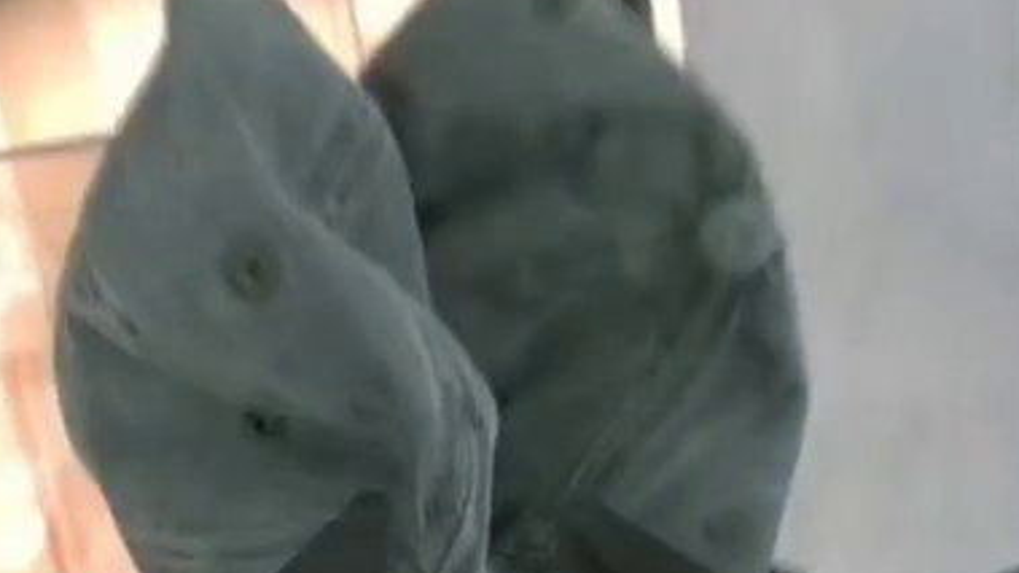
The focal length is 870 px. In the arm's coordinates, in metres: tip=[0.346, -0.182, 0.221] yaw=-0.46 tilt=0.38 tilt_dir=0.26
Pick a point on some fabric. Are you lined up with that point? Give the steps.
Fabric: pixel (299, 377)
Where the gripper would land: (449, 502)
Offset right in the image ≈ -0.018 m
Offset up in the image ≈ 0.016 m
Image right, in the arm's axes = (cos(yaw), sin(yaw)) = (cos(-0.46), sin(-0.46)) = (0.896, -0.444)
Image up, in the arm's axes = (-sin(yaw), cos(yaw)) = (0.444, 0.896)
Move = offset right * image right + offset up * image up = -0.018 * (0.896, -0.444) + 0.016 * (0.444, 0.896) = (-0.009, 0.022) m
Target = tip + move = (0.346, -0.182) + (-0.009, 0.022) = (0.337, -0.160) m
Distance to move = sqrt((-0.009)^2 + 0.022^2) = 0.024 m
Lined up (within 0.02 m)? 0.024 >= 0.02, so no
